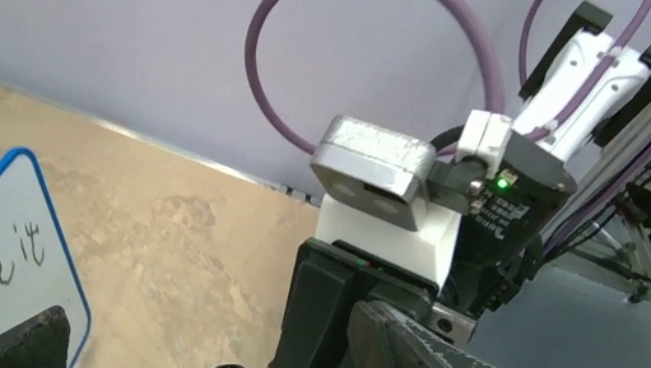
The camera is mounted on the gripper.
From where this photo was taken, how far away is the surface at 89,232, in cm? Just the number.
59.4
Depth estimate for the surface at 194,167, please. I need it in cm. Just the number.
75.2
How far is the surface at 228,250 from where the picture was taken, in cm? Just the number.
66.2
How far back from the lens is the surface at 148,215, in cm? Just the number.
64.9
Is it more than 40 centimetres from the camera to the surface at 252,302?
Yep
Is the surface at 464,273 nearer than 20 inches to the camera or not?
Yep
